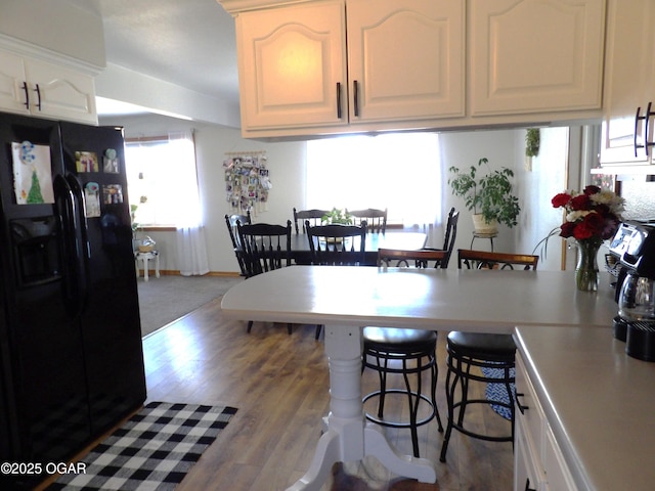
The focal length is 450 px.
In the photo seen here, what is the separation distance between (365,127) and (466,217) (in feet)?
13.5

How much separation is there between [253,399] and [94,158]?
5.41ft

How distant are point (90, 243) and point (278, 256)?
1.66 m

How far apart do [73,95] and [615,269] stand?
2.77m

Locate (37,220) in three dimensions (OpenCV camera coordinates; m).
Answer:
(-1.30, -0.11, 2.03)

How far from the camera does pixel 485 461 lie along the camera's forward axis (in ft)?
6.92

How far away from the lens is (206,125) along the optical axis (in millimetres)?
6242

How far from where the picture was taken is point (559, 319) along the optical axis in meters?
1.42

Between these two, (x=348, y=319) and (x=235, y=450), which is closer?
(x=348, y=319)

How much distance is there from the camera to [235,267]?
21.4ft

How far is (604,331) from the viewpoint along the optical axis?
131cm

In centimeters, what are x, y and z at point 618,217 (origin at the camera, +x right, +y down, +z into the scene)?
(104, -10, 161)

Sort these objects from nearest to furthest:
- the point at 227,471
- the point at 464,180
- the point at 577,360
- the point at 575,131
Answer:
the point at 577,360 → the point at 227,471 → the point at 575,131 → the point at 464,180

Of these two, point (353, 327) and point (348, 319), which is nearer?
point (348, 319)

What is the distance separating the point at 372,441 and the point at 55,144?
6.53ft

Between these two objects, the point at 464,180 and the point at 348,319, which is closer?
the point at 348,319

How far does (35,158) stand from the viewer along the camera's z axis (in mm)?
2029

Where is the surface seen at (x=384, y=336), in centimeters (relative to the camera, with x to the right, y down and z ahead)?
(25, 41, 203)

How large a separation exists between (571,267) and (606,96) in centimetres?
167

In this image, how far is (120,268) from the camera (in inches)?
101

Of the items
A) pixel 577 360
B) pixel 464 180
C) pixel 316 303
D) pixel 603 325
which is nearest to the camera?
pixel 577 360

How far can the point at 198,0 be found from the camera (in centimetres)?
251

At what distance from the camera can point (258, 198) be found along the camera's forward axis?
620 centimetres
